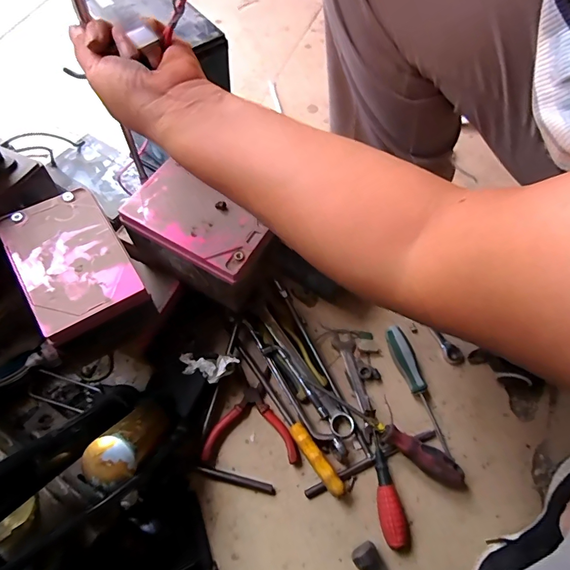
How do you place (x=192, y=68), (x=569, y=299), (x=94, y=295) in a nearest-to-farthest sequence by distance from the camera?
(x=569, y=299) < (x=192, y=68) < (x=94, y=295)

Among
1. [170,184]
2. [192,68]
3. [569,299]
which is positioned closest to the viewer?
[569,299]

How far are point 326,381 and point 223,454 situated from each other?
0.522ft

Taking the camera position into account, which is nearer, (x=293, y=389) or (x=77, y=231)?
(x=77, y=231)

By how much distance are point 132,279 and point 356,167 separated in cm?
25.1

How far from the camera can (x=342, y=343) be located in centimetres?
55.6

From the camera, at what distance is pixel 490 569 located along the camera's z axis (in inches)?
16.54

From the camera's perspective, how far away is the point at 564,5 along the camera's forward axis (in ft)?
0.58

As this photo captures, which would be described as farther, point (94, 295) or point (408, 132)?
point (408, 132)

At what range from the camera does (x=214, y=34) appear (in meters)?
0.40

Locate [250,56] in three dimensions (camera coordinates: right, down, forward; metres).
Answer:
(-0.070, -0.472, 0.809)

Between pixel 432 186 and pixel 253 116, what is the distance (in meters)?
0.13

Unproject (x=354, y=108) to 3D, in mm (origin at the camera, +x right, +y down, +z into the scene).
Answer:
(78, -199, 442)

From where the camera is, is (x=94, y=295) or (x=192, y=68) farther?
(x=94, y=295)

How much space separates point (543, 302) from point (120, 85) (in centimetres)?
29.1

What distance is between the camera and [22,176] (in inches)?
17.27

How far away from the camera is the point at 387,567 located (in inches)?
17.10

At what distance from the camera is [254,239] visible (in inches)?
15.98

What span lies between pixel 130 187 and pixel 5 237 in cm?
19.7

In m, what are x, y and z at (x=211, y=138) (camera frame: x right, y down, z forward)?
(-0.049, -0.097, 0.262)

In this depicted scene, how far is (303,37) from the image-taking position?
2.866ft

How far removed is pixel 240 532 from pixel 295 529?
0.06m

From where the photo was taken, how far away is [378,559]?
42.5cm
